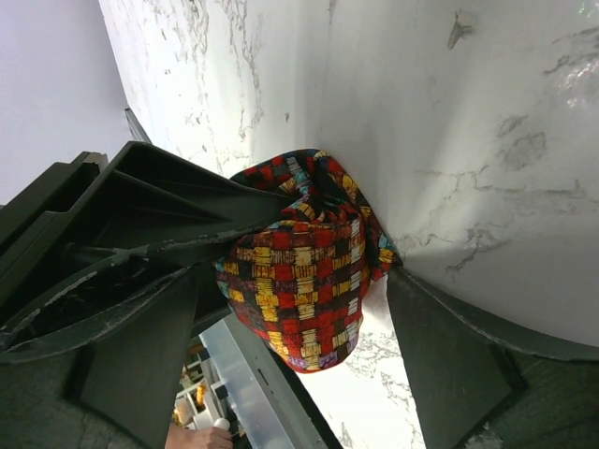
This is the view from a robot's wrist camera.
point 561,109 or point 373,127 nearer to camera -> point 561,109
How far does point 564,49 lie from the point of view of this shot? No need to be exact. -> Roughly 7cm.
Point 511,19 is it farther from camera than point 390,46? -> no
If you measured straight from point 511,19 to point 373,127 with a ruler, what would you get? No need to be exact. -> The distance is about 6cm.
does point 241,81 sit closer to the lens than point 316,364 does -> no
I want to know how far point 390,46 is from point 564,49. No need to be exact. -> Just about 5cm.
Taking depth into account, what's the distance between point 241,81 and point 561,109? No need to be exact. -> ~17cm
